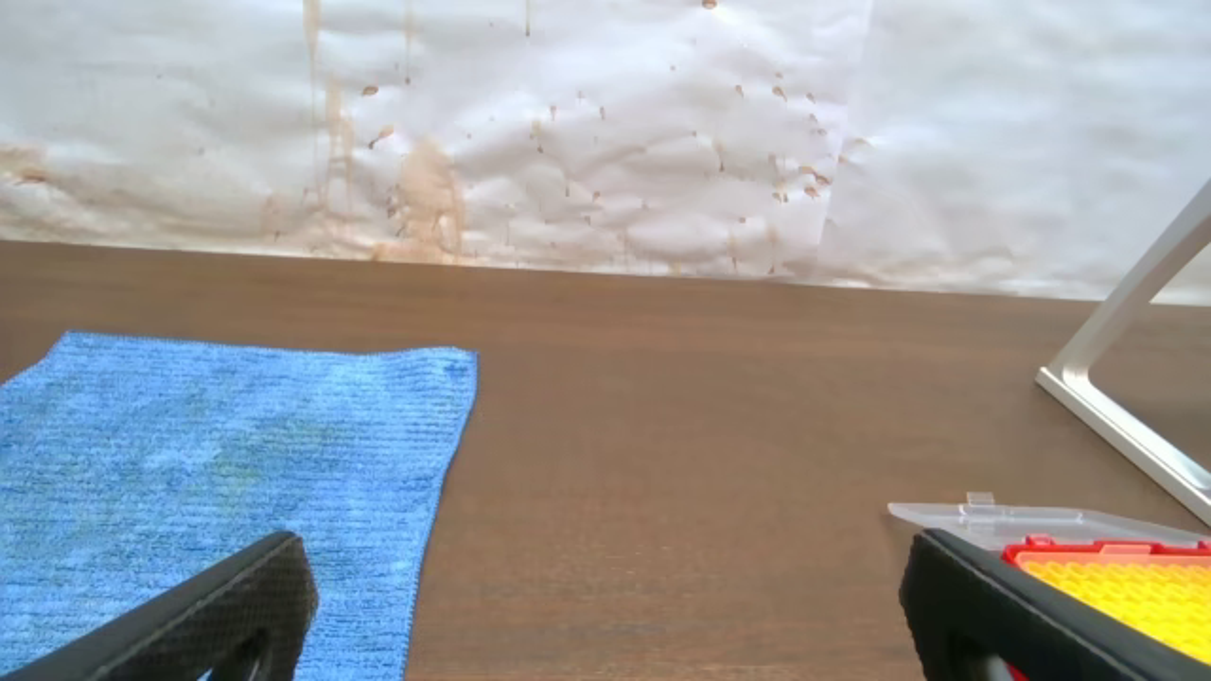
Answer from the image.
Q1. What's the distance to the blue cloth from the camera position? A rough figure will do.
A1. roughly 34 centimeters

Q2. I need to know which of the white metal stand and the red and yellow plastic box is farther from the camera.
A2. the white metal stand

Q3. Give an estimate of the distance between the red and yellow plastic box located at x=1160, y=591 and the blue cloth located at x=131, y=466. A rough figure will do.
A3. roughly 51 centimeters

